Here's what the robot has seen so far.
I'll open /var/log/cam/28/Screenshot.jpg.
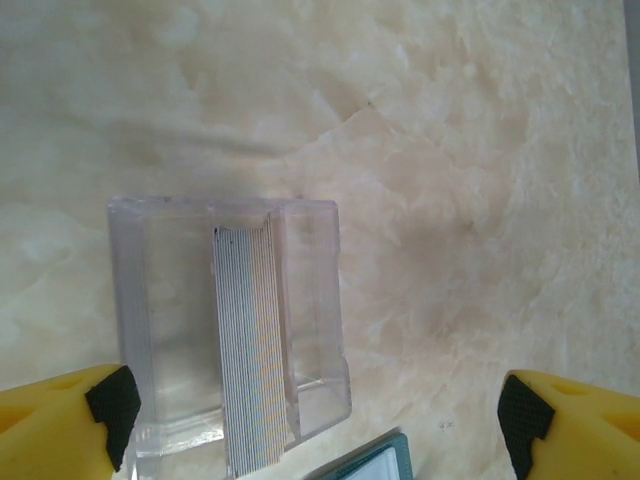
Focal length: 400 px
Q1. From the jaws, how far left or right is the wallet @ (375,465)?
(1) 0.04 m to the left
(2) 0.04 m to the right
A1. 2

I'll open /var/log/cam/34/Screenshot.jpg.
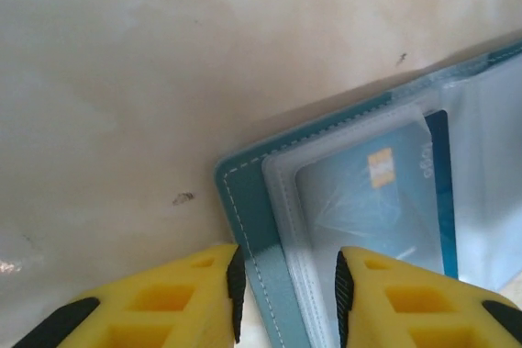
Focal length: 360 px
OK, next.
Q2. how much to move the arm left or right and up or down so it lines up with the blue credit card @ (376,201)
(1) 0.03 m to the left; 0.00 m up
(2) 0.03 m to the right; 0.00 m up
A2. 2

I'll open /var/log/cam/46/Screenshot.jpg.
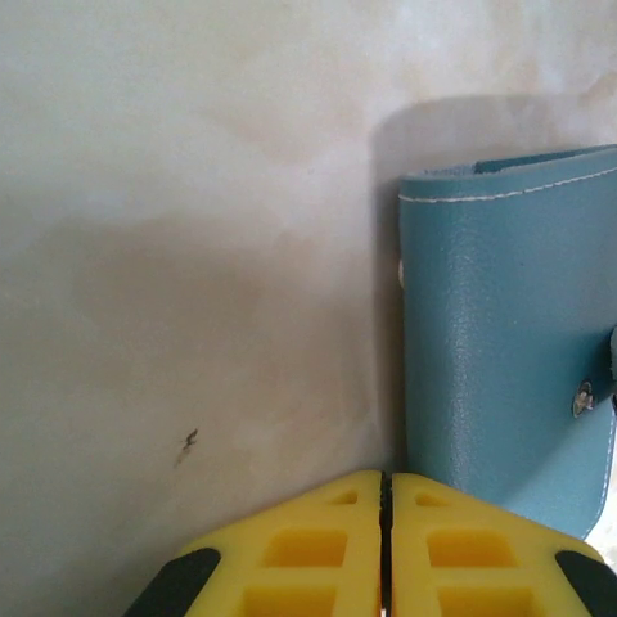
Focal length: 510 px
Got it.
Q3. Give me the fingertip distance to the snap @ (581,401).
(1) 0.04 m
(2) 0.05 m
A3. 2

